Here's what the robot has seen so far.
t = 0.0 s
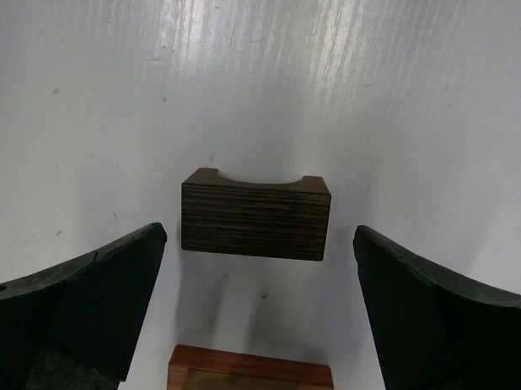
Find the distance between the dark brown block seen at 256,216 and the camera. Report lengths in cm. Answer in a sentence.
Along the camera's viewing axis, the dark brown block seen at 256,216 is 14 centimeters out.
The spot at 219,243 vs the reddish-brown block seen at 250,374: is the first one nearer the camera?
yes
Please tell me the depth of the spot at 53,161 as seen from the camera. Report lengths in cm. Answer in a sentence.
The distance from the camera to the spot at 53,161 comes out to 16 centimeters.
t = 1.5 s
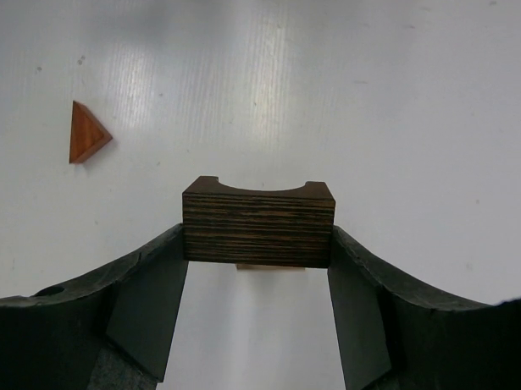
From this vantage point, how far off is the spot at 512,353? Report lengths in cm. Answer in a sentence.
The camera is separated from the spot at 512,353 by 4 centimeters.
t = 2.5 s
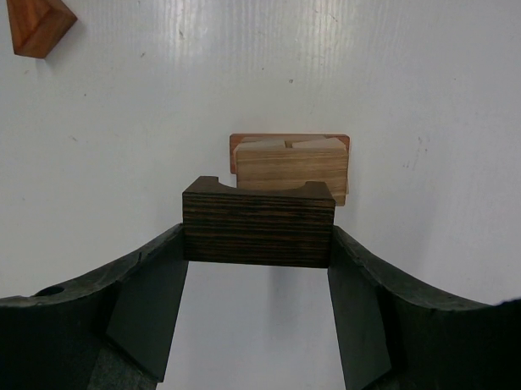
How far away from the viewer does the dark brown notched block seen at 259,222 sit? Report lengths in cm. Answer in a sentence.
The camera is separated from the dark brown notched block seen at 259,222 by 13 centimeters.
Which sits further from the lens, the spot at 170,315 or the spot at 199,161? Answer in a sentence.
Of the spot at 199,161 and the spot at 170,315, the camera is farther from the spot at 199,161.
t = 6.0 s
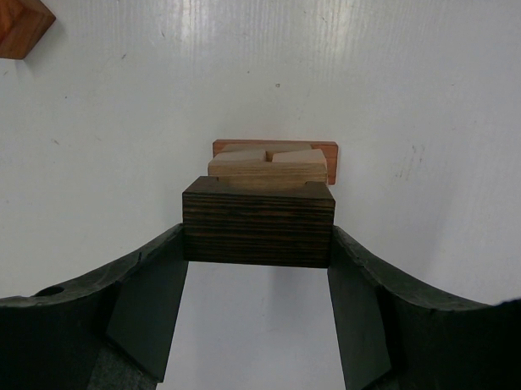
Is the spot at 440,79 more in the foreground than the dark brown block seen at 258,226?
no
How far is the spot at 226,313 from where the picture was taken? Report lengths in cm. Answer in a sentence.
In camera coordinates, the spot at 226,313 has a depth of 30 centimeters.
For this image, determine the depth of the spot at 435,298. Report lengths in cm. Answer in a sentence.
The spot at 435,298 has a depth from the camera of 7 centimeters.
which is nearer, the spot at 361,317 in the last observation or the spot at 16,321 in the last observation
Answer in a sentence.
The nearer to the camera, of the spot at 361,317 in the last observation and the spot at 16,321 in the last observation, is the spot at 16,321 in the last observation.
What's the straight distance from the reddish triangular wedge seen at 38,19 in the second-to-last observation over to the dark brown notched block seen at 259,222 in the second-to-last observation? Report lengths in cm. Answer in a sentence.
The segment joining the reddish triangular wedge seen at 38,19 in the second-to-last observation and the dark brown notched block seen at 259,222 in the second-to-last observation has a length of 21 centimeters.
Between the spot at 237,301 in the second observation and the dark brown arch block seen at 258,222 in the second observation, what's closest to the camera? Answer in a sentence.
Of the spot at 237,301 in the second observation and the dark brown arch block seen at 258,222 in the second observation, the one in front from the camera's view is the dark brown arch block seen at 258,222 in the second observation.
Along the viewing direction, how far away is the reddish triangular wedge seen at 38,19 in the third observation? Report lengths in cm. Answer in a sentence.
From the lens, the reddish triangular wedge seen at 38,19 in the third observation is about 22 centimeters away.
